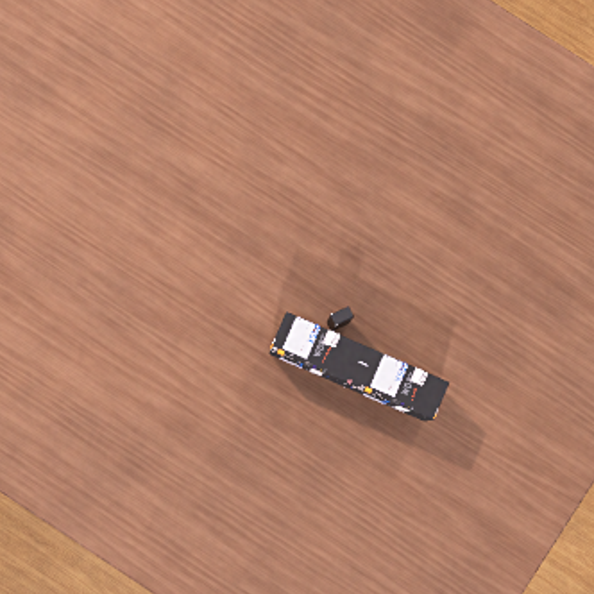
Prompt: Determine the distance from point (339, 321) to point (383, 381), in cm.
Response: Around 5.9 cm

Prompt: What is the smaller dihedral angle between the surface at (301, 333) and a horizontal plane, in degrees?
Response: Around 0°

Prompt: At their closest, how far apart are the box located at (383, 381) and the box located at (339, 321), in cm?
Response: Around 0.5 cm

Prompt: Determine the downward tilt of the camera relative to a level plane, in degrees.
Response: Around 81°

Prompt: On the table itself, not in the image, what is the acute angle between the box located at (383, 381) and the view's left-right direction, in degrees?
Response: Around 23°

